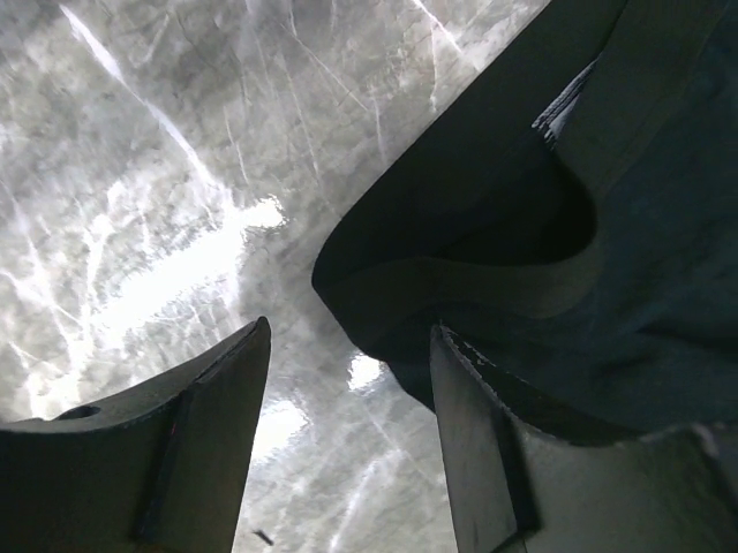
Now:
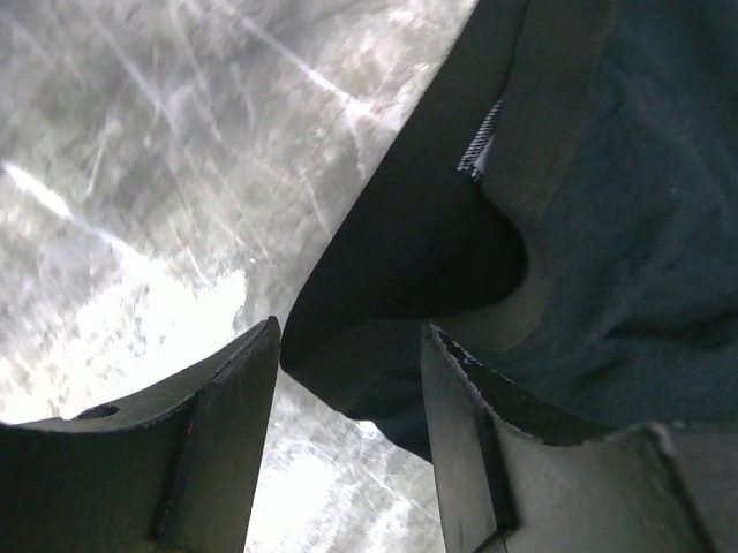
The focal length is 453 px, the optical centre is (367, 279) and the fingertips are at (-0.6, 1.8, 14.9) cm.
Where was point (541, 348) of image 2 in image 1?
[577, 325]
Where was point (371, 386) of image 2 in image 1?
[394, 327]
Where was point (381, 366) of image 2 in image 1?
[408, 309]
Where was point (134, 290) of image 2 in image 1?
[172, 175]
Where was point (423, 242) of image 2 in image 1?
[478, 194]
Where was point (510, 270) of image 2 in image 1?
[560, 241]
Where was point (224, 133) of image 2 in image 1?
[300, 29]
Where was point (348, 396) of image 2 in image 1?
[371, 332]
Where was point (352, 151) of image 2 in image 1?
[428, 81]
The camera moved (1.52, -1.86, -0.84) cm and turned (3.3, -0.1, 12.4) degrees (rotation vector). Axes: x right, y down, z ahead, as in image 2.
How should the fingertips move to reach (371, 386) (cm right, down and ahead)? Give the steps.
In image 1: (394, 327)
Lens distortion: small
With the camera's turn undone = (394, 327) rotated by (-3.3, 0.1, -12.4) degrees = (408, 346)
Disparity in y = 346 - 386 = -40 px
Pixels from centre = 346 - 279 = 67 px
Depth = (focal length * move down - pixels from centre * move ahead) / disparity = (453 * (-1.86) - 67 * (-0.84)) / (-40) = (-842.58 - (-56.28)) / (-40) = -786.3 / (-40) = 19.7 cm
Right of the camera = (x - centre x) * depth / focal length = (371 - 367) * 19.7 / 453 = 0.2 cm
Down from the camera = (y - centre y) * depth / focal length = (386 - 279) * 19.7 / 453 = 4.7 cm
From the fingertips = (right, down, depth) - fingertips = (0.2, 4.7, 19.7) - (-0.6, 1.8, 14.9) = (0.8, 2.9, 4.8) cm
Between the fingers? no
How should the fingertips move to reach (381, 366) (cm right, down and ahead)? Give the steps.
In image 1: (408, 309)
Lens distortion: small
With the camera's turn undone = (408, 309) rotated by (-3.3, 0.1, -12.4) degrees = (417, 325)
Disparity in y = 325 - 366 = -41 px
Pixels from centre = 325 - 279 = 46 px
Depth = (focal length * move down - pixels from centre * move ahead) / disparity = (453 * (-1.86) - 46 * (-0.84)) / (-41) = (-842.58 - (-38.64)) / (-41) = -803.94 / (-41) = 19.6 cm
Right of the camera = (x - centre x) * depth / focal length = (381 - 367) * 19.6 / 453 = 0.6 cm
Down from the camera = (y - centre y) * depth / focal length = (366 - 279) * 19.6 / 453 = 3.8 cm
From the fingertips = (right, down, depth) - fingertips = (0.6, 3.8, 19.6) - (-0.6, 1.8, 14.9) = (1.2, 2.0, 4.7) cm
Between the fingers? no
